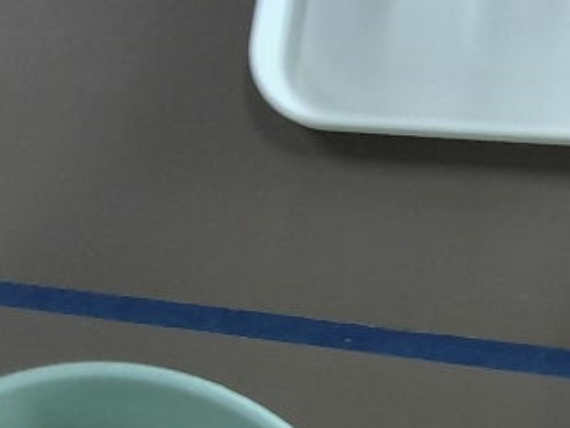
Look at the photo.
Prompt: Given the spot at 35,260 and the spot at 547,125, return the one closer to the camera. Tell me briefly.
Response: The spot at 547,125, by the look of it.

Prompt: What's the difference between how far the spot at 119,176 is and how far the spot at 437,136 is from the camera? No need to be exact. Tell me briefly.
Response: The spot at 119,176 sits 5 cm further back.

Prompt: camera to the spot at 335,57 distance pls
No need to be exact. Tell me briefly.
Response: It's 33 cm away.

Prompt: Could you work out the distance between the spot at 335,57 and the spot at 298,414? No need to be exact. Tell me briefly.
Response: approx 13 cm

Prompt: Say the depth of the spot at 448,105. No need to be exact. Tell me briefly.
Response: I'd say 31 cm.

